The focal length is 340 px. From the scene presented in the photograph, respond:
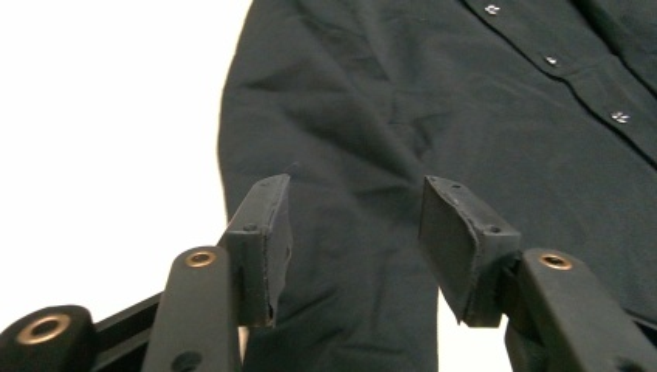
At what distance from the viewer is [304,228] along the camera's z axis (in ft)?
0.522

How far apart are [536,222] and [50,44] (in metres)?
0.302

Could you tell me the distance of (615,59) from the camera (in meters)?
0.285

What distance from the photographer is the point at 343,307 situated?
145 millimetres

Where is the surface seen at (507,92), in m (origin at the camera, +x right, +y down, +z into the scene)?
(0.127, -0.067, 0.238)

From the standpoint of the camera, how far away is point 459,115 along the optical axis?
21.8cm

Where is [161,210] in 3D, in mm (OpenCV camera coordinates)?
(-79, 11, 158)

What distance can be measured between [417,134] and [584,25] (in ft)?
0.797

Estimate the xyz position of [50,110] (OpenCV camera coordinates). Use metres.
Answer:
(-0.148, -0.040, 0.177)

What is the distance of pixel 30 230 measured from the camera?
0.474 ft

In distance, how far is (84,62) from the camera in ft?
0.648

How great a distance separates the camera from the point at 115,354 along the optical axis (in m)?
0.061

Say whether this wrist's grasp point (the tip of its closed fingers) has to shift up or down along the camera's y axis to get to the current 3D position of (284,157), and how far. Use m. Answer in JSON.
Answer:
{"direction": "up", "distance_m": 0.023}

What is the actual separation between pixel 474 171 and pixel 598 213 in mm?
75

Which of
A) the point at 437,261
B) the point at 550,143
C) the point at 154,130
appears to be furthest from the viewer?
the point at 550,143

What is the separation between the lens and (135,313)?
0.067 meters

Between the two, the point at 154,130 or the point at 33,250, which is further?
the point at 154,130

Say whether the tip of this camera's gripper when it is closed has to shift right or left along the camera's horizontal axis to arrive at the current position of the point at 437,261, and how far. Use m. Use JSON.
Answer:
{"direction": "right", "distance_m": 0.021}

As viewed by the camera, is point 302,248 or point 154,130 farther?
point 154,130

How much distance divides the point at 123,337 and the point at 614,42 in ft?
1.317

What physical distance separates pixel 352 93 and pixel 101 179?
5.14 inches

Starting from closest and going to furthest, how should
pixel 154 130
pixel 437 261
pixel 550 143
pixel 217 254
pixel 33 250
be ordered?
1. pixel 217 254
2. pixel 437 261
3. pixel 33 250
4. pixel 154 130
5. pixel 550 143

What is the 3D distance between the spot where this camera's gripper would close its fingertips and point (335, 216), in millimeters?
51

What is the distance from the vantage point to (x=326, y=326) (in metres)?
0.140

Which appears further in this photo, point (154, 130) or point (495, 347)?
point (154, 130)

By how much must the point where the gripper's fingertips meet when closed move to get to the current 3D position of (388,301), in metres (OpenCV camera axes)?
(0.017, 0.044, 0.037)

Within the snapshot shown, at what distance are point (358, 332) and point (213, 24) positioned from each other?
8.57 inches
